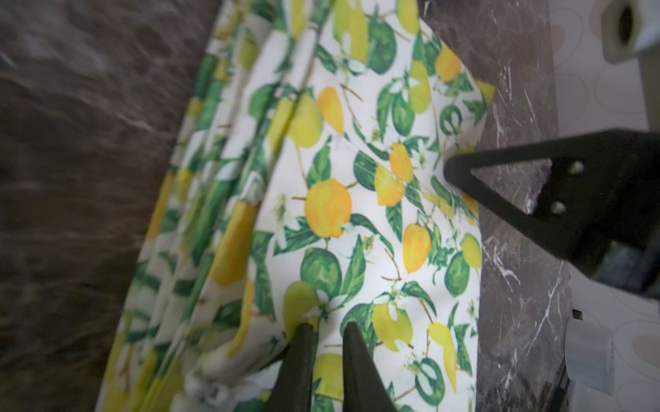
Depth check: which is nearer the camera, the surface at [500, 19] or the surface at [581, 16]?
the surface at [500, 19]
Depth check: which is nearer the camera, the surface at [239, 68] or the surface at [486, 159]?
the surface at [239, 68]
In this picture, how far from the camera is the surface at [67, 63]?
65 mm
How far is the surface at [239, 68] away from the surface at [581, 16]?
654 mm
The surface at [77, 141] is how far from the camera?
66 mm
